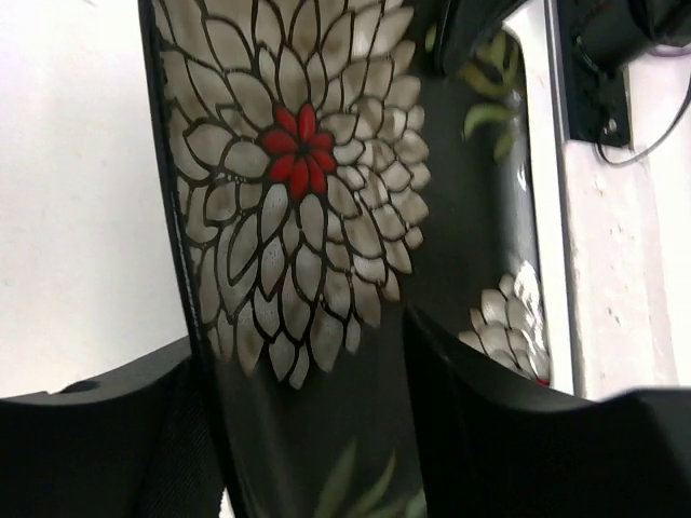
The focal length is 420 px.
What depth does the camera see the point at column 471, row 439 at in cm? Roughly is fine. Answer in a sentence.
Measured from the camera, the point at column 471, row 439 is 7cm away.
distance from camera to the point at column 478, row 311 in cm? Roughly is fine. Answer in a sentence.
From the lens, the point at column 478, row 311 is about 18cm away.
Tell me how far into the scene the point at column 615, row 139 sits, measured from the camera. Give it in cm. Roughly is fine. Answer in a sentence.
The point at column 615, row 139 appears at a camera distance of 41cm.
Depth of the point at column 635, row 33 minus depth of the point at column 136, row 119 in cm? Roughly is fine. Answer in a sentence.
The front-to-back separation from the point at column 136, row 119 back to the point at column 635, row 33 is 9cm.
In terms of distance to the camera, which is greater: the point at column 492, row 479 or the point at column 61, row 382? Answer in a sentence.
In this photo, of the point at column 492, row 479 and the point at column 61, row 382, the more distant one is the point at column 61, row 382.
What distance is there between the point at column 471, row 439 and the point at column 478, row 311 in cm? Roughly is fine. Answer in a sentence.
In the real scene, the point at column 471, row 439 and the point at column 478, row 311 are separated by 12cm, point to point.
